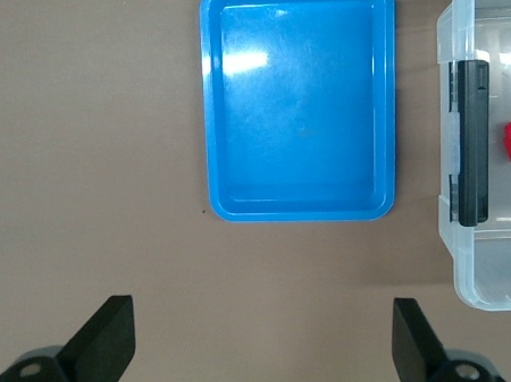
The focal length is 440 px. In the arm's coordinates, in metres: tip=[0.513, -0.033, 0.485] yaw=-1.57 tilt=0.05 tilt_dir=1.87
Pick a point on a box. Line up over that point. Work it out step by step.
Box: pixel (470, 265)
Going straight down, the gripper lands at: (298, 166)
Gap right in the picture ≈ 0.196 m
Gap up in the picture ≈ -0.094 m
Picture right, in the arm's axes = (cos(yaw), sin(yaw)) = (cos(-1.57), sin(-1.57)) = (0.001, -1.000)
Picture up, in the arm's axes = (-sin(yaw), cos(yaw)) = (1.000, 0.001)
Move = gap right × picture right + gap up × picture up = 0.196 × (0.001, -1.000) + (-0.094) × (1.000, 0.001) = (-0.094, -0.196) m
Target = tip + move = (0.513, -0.033) + (-0.094, -0.196) = (0.419, -0.229) m
Distance to move = √((-0.094)² + (-0.196)²) = 0.217 m
Lined up before the move (within 0.02 m)? 0.217 ≥ 0.02, so no
